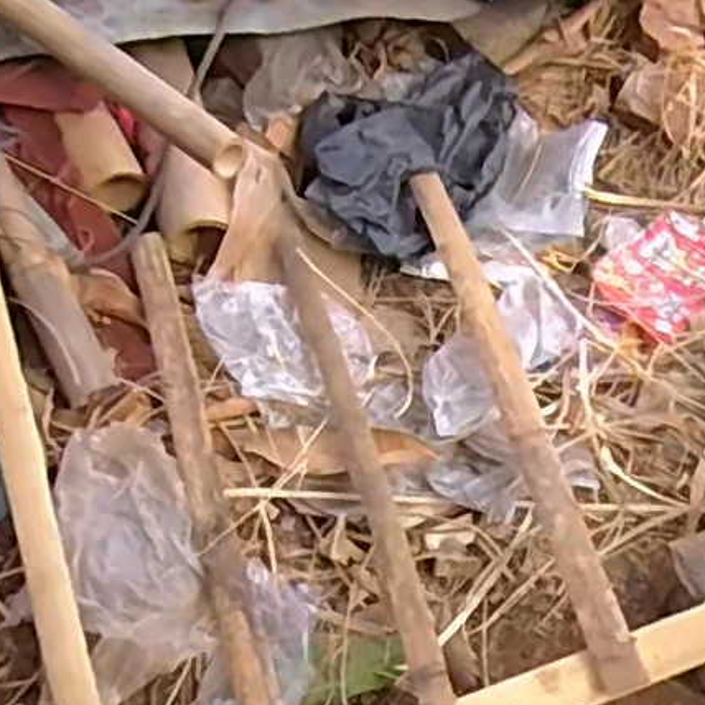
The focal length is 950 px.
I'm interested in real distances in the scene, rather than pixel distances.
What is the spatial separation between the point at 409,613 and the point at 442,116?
20.74 inches

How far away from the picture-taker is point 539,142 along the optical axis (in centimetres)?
100.4

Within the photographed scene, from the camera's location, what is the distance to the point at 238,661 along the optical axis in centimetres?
65.6

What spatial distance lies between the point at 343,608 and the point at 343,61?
61.6 cm

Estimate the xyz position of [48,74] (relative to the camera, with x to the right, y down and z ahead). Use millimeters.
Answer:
(-305, -279, 985)

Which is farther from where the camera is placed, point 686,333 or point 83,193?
point 83,193

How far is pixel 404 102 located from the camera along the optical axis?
100.7 centimetres

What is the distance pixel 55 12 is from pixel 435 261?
42.0 centimetres

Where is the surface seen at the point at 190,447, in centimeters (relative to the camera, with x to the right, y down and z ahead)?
(-12.9, 7.6, 76.2)

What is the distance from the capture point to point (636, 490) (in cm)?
75.3

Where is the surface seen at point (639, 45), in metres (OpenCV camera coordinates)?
(0.320, -0.341, 1.045)

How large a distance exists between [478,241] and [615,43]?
0.306m

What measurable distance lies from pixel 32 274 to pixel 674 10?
72.5 centimetres

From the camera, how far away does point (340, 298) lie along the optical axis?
887 millimetres

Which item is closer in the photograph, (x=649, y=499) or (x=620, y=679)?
(x=620, y=679)

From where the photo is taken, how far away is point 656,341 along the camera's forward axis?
838mm

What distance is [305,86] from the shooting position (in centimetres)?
103.0

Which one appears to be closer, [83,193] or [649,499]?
[649,499]

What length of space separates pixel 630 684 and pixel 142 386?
0.458 metres

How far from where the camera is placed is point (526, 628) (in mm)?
685

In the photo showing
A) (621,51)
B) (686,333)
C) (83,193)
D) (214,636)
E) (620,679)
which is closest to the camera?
(620,679)

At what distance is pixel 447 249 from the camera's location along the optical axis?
0.869 metres

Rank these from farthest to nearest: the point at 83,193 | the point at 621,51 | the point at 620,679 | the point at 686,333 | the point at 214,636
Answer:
1. the point at 621,51
2. the point at 83,193
3. the point at 686,333
4. the point at 214,636
5. the point at 620,679
